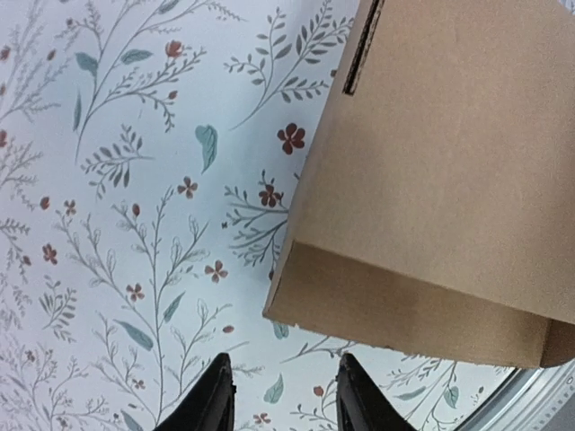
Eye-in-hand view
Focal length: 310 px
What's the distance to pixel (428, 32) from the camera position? 10.6 centimetres
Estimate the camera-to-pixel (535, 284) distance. 12.4 centimetres
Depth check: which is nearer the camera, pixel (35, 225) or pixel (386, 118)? pixel (386, 118)
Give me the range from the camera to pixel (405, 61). 10.9 centimetres
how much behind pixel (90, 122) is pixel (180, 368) 2.9 centimetres
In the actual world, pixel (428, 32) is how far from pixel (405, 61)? 1.9 centimetres
